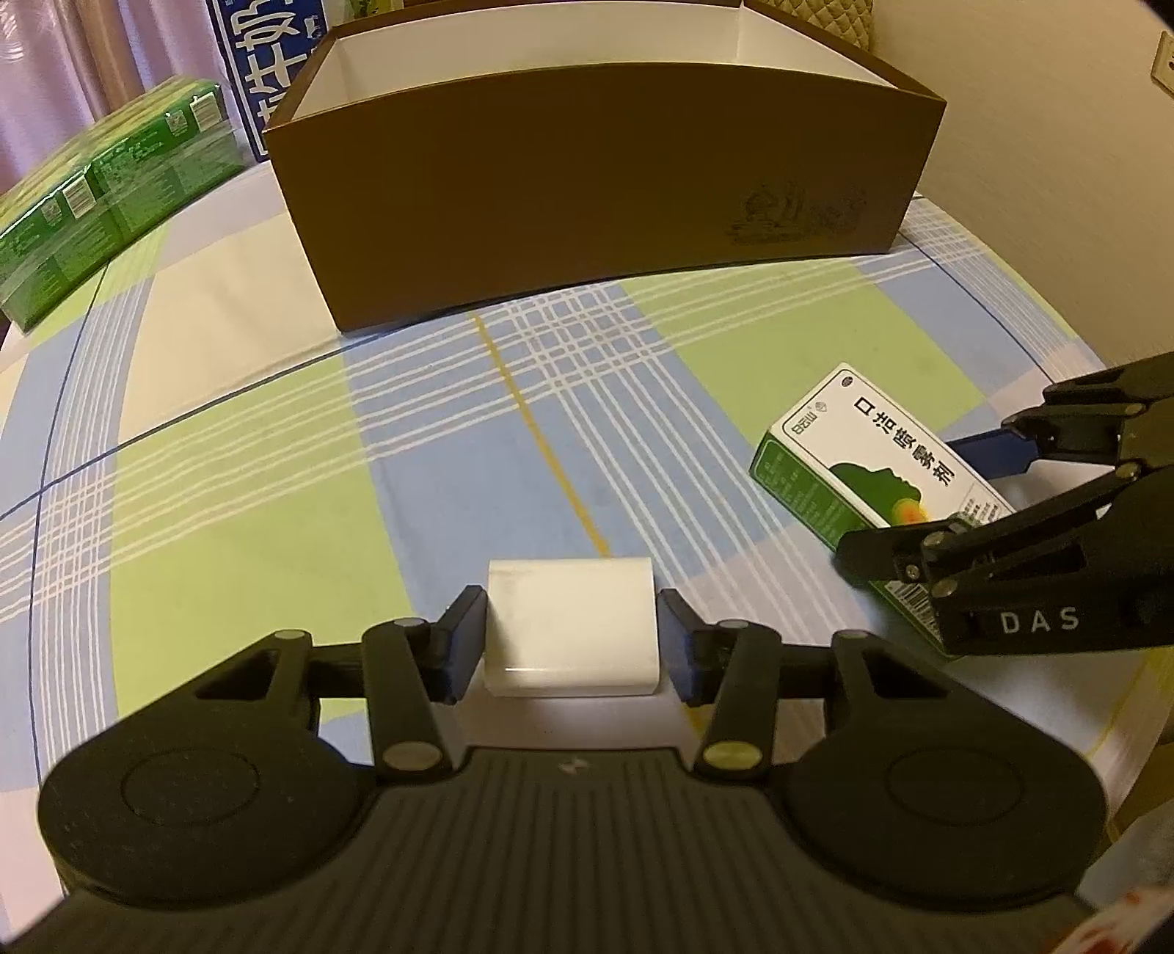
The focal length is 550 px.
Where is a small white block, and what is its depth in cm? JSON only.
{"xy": [572, 627], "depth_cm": 14.9}
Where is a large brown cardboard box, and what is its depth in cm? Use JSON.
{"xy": [458, 153], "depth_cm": 19.3}
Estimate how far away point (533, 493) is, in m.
0.21
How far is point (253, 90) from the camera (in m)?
0.33
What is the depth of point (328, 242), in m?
0.21
